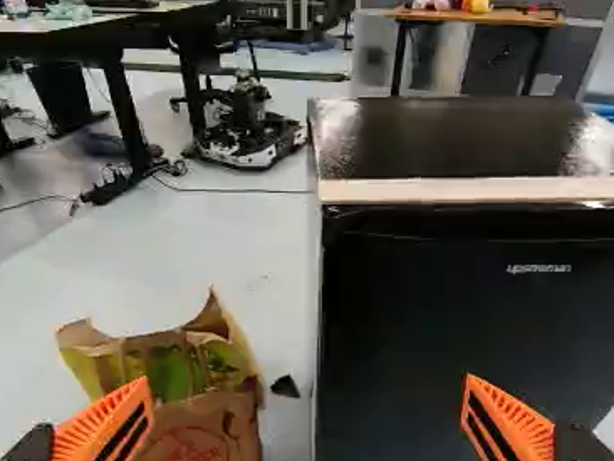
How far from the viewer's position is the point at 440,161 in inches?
19.28

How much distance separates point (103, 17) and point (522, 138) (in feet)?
5.265

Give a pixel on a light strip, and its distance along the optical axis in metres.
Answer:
(507, 190), 0.427 metres

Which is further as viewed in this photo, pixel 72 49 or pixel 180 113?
pixel 180 113

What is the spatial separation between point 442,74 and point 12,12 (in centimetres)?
274.0

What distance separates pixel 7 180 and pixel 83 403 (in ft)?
5.939

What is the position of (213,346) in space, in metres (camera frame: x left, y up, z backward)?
(0.220, -0.274, -0.914)

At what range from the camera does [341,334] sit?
470mm

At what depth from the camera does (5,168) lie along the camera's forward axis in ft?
8.045

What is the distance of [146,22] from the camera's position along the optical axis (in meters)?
1.711

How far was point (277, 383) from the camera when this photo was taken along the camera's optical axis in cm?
111.7

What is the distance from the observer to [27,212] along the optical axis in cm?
199.2

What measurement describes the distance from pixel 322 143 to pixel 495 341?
0.330 meters

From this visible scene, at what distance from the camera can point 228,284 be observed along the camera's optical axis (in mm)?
1513

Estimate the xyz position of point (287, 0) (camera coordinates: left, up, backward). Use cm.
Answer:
(23.2, 267.5, -527.0)

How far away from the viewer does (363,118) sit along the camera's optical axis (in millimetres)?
624

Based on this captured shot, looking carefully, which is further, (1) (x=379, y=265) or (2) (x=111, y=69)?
(2) (x=111, y=69)
